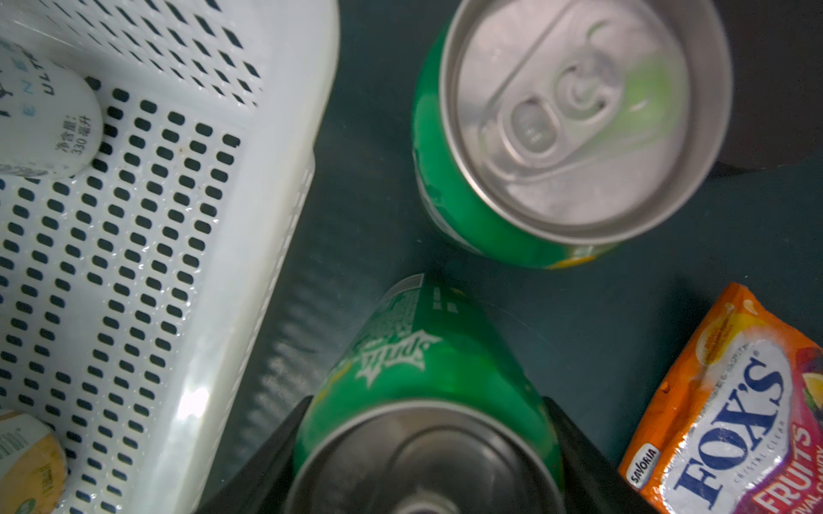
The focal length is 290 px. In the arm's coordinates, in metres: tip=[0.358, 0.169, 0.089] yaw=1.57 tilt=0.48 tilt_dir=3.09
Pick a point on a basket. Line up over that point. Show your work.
Basket: pixel (144, 249)
Going straight down, the gripper lands at: (416, 345)
Offset right in the image ≈ -0.157 m
Offset up in the image ≈ 0.053 m
Image right, in the arm's axes = (cos(yaw), sin(yaw)) = (cos(1.57), sin(1.57)) = (0.001, 1.000)
Image up, in the arm's axes = (-sin(yaw), cos(yaw)) = (-1.000, 0.001)
Move = offset right × image right + offset up × image up = -0.157 × (0.001, 1.000) + 0.053 × (-1.000, 0.001) = (-0.053, -0.157) m
Target = tip + move = (0.358, 0.169) + (-0.053, -0.157) = (0.305, 0.012) m
Length of the move = √((-0.053)² + (-0.157)²) = 0.166 m
Lined up to begin with (within 0.02 m)? 0.166 ≥ 0.02, so no
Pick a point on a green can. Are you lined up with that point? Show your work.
Green can: pixel (572, 108)
Going straight down, the gripper lands at: (416, 345)
Offset right in the image ≈ 0.029 m
Offset up in the image ≈ 0.077 m
Image right, in the arm's axes = (cos(yaw), sin(yaw)) = (cos(1.57), sin(1.57)) = (0.001, 1.000)
Image up, in the arm's axes = (-sin(yaw), cos(yaw)) = (-1.000, 0.001)
Move = offset right × image right + offset up × image up = 0.029 × (0.001, 1.000) + 0.077 × (-1.000, 0.001) = (-0.077, 0.029) m
Target = tip + move = (0.358, 0.169) + (-0.077, 0.029) = (0.281, 0.198) m
Length of the move = √((-0.077)² + 0.029²) = 0.082 m
Lined up (within 0.02 m)? 0.082 ≥ 0.02, so no
